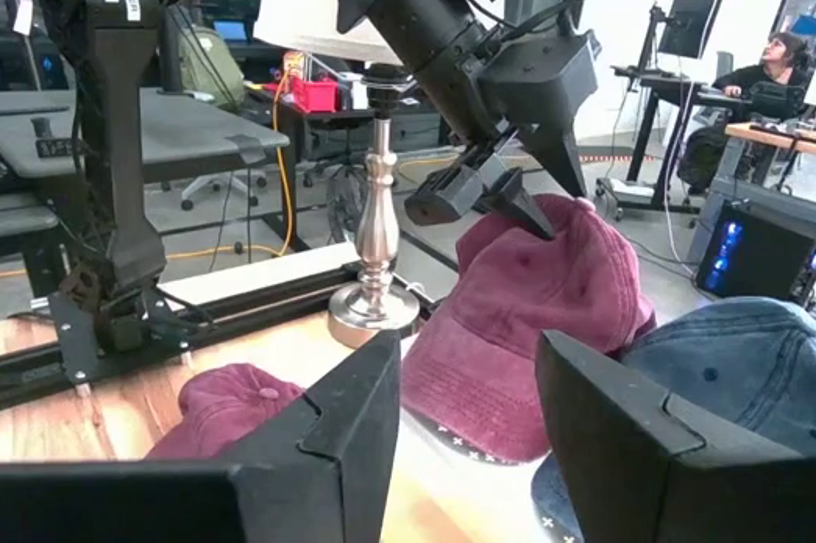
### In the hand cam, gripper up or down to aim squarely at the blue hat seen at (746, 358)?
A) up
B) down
B

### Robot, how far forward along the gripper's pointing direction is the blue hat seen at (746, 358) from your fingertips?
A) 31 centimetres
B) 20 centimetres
B

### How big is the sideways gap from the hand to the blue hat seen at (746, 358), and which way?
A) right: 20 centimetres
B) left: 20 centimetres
A

